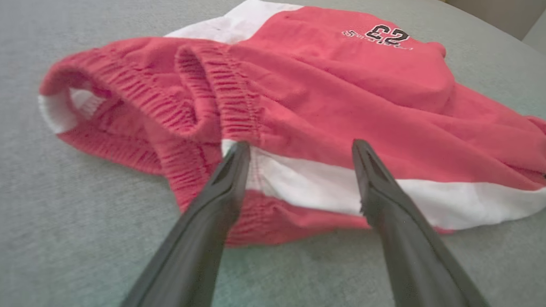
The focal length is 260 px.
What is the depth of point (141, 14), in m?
0.23
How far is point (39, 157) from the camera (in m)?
0.12
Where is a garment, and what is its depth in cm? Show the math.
Position in the image: (295, 79)
Edge pixels: (58, 136), (500, 104)
Size in pixels = √((500 − 58)² + (136 − 104)²) = 443 px
Physical size ≈ 26.3 cm
Depth = focal length × physical size ÷ size in pixels = 260 × 26.3 ÷ 443 = 15.4 cm
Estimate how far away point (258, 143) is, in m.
0.12
